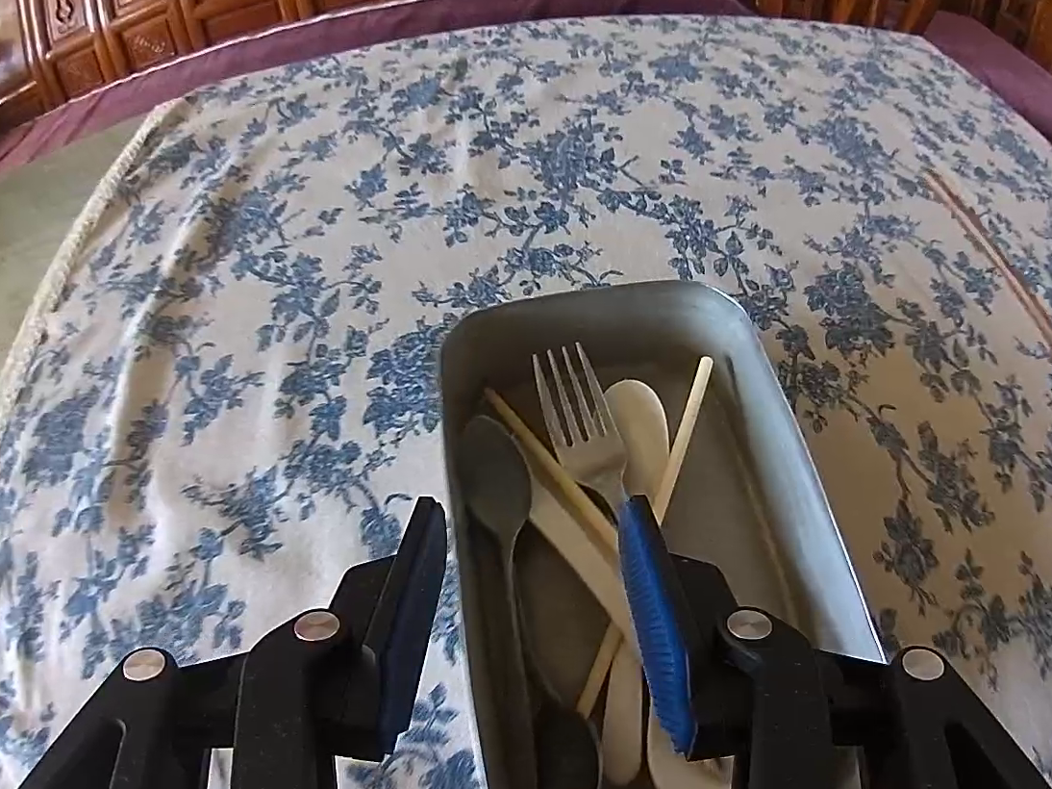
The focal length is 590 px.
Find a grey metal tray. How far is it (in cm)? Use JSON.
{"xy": [752, 512], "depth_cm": 22.9}
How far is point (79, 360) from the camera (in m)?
0.30
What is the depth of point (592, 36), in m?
0.54
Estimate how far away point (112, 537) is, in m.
0.23
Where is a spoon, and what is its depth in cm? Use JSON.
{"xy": [495, 477], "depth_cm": 21.7}
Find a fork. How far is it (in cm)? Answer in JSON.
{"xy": [586, 439], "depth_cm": 23.5}
